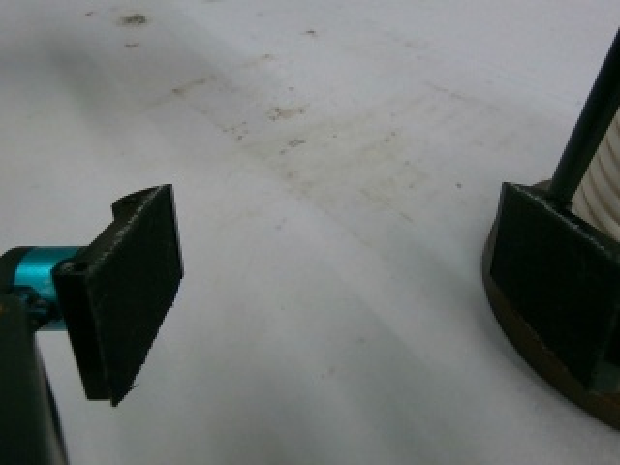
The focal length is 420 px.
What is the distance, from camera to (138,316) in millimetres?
84

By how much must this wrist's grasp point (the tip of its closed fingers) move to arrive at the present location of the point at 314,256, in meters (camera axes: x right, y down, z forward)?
(-0.005, 0.001, 0.053)

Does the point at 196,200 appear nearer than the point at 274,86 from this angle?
Yes

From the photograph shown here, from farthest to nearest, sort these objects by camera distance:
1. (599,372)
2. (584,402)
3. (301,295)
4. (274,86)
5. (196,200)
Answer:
(274,86), (196,200), (301,295), (584,402), (599,372)

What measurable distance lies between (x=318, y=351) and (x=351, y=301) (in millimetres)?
23

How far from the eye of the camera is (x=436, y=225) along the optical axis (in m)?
0.174

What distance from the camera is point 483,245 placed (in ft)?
0.544

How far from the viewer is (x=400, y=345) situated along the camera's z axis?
0.453 ft

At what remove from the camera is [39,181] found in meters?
0.206

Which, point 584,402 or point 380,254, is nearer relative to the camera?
point 584,402

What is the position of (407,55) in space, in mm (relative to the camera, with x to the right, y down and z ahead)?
(66, -120, 284)

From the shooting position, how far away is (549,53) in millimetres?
277

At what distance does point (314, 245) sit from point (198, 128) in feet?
0.357

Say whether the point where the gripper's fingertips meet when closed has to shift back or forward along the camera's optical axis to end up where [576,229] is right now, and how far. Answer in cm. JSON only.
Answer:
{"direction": "back", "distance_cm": 3.2}

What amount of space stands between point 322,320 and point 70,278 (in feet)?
0.302

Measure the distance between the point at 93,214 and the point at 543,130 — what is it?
0.224 metres

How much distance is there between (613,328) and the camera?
7.1 cm

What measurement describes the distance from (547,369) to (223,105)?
0.208 metres

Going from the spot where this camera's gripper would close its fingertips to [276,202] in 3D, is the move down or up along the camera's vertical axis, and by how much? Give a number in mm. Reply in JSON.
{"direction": "up", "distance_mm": 22}

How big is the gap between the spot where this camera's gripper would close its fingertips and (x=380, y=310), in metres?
0.044

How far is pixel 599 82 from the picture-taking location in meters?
0.091

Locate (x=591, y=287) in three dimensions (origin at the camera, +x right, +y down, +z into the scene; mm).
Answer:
(50, 10, 75)

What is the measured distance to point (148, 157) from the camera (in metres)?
0.216

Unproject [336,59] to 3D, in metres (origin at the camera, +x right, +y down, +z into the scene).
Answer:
(0.018, -0.118, 0.286)

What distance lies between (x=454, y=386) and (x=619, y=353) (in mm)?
61

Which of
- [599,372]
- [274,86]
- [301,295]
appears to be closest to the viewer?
[599,372]

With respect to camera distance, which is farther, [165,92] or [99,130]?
[165,92]
